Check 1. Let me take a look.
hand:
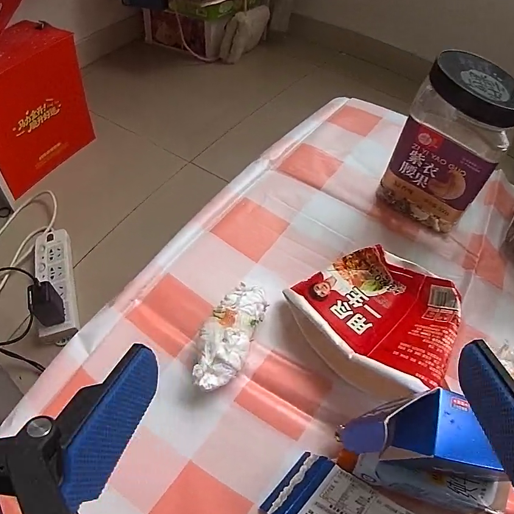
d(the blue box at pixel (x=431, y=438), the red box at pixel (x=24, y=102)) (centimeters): 82.6
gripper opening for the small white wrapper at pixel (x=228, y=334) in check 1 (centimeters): 3.8
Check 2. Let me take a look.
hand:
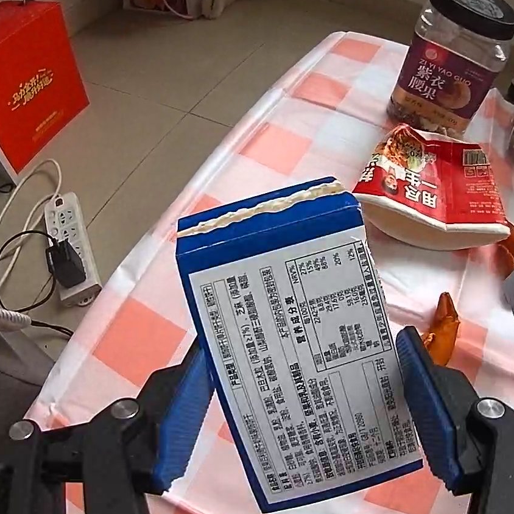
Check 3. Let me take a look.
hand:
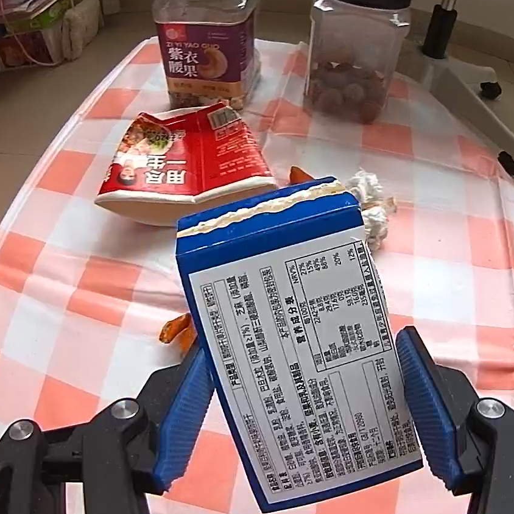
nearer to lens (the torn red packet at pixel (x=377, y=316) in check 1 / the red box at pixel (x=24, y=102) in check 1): torn red packet
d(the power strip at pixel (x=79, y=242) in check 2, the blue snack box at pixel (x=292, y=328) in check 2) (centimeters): 57.7
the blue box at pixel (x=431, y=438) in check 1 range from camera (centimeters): 16.2
